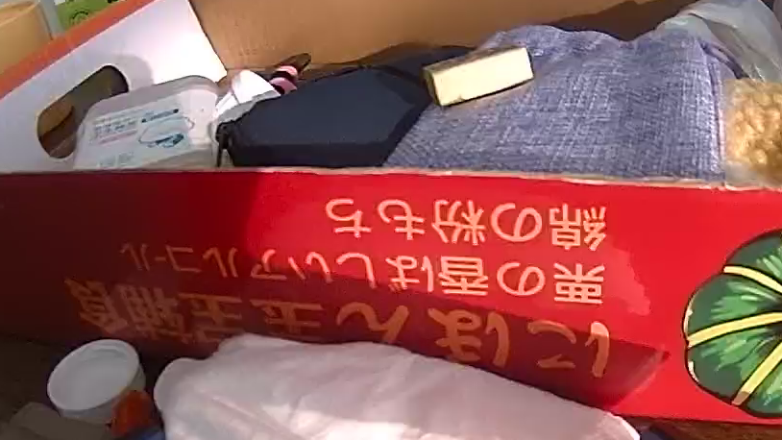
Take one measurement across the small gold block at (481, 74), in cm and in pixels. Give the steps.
Actual size ≈ 3.3 cm
Edge pixels: (429, 89), (530, 61)
Size in the image = √((530 − 429)² + (89 − 61)²) = 105 px
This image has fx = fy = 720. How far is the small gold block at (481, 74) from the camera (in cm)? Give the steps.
Depth = focal length × actual size ÷ size in the image = 720 × 3.3 ÷ 105 = 22.6 cm
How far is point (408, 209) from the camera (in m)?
0.146
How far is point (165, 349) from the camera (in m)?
0.201
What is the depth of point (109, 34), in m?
0.316
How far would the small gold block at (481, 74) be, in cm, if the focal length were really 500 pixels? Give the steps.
Depth = focal length × actual size ÷ size in the image = 500 × 3.3 ÷ 105 = 15.7 cm
